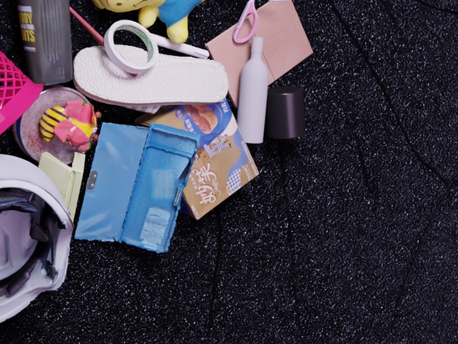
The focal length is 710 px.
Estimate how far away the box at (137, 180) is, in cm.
121.5
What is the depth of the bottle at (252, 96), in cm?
133.2
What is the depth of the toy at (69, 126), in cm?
113.8
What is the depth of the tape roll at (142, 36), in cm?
117.3
